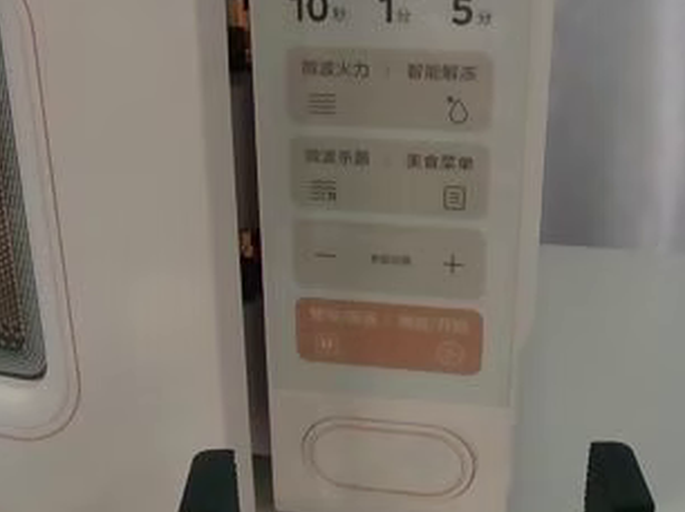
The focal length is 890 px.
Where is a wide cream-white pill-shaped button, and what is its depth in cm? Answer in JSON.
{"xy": [359, 454], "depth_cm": 29.3}
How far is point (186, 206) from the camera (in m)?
0.24
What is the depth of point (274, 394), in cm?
29.1
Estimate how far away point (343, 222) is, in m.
0.27
